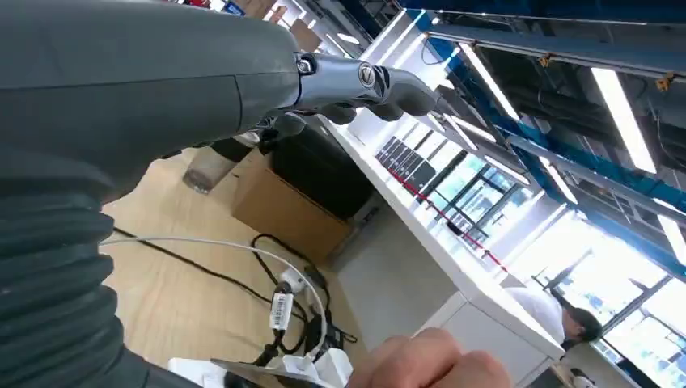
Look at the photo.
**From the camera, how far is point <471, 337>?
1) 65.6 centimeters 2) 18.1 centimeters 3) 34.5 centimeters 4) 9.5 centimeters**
3

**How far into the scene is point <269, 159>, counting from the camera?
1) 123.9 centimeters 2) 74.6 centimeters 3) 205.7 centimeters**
2

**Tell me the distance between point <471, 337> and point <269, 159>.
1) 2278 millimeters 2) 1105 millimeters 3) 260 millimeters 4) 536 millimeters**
4

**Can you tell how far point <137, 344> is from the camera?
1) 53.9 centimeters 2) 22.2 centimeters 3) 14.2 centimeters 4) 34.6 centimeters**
4

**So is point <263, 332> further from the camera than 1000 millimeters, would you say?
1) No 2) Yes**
1

